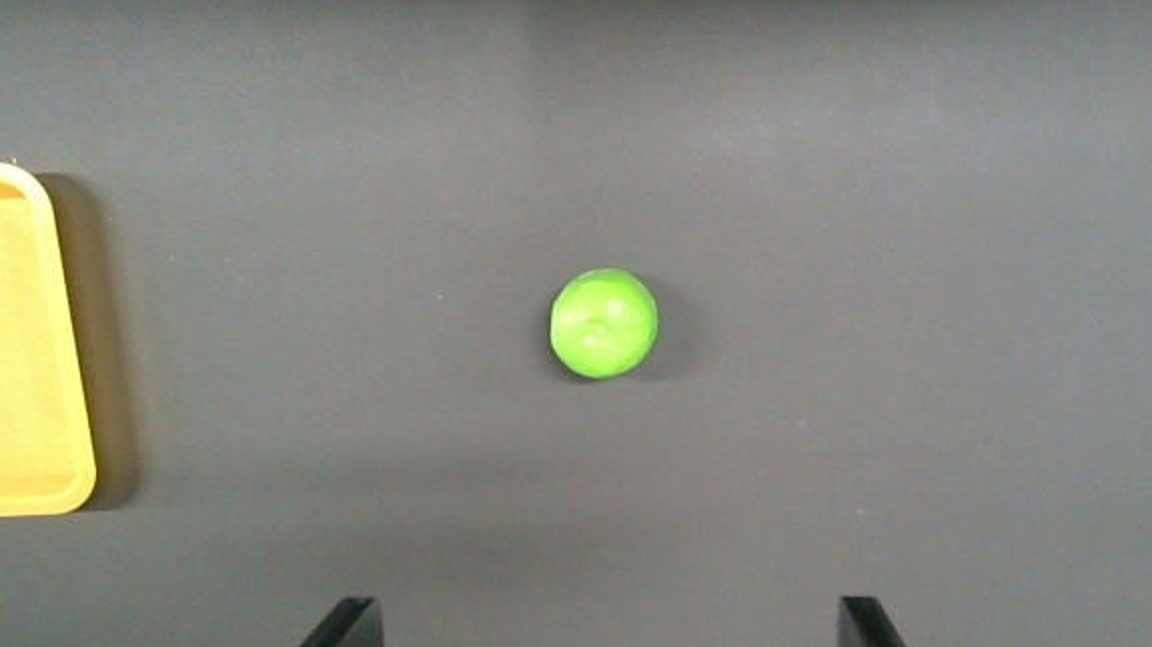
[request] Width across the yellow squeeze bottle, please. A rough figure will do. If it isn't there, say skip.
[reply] skip
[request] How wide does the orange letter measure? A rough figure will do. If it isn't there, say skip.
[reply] skip
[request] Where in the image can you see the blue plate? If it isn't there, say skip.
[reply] skip
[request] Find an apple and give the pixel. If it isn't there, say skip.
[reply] (x=604, y=323)
